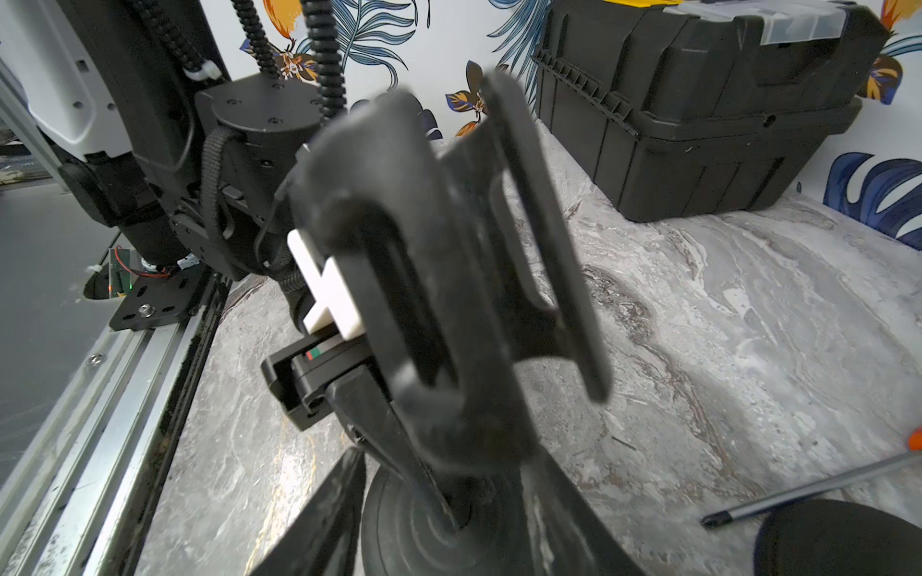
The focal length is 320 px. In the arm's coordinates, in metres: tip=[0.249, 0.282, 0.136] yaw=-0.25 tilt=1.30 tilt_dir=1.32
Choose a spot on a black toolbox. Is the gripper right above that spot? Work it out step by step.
Black toolbox: pixel (693, 111)
Spot straight below the gripper: (451, 555)
Error right in the picture ≈ 0.231 m
Error up in the picture ≈ 0.291 m
Picture right, in the arm's axes = (cos(yaw), sin(yaw)) = (cos(-0.25), sin(-0.25)) = (0.969, -0.247)
Picture up, in the arm's axes = (-sin(yaw), cos(yaw)) = (0.247, 0.969)
Move = error right × picture right + error up × picture up = 0.231 × (0.969, -0.247) + 0.291 × (0.247, 0.969) = (0.296, 0.225) m
Goal = tip + move = (0.249, 0.282) + (0.296, 0.225) = (0.545, 0.507) m
Length of the move = √(0.296² + 0.225²) = 0.372 m
Lined up (within 0.02 m)? 0.372 ≥ 0.02, so no
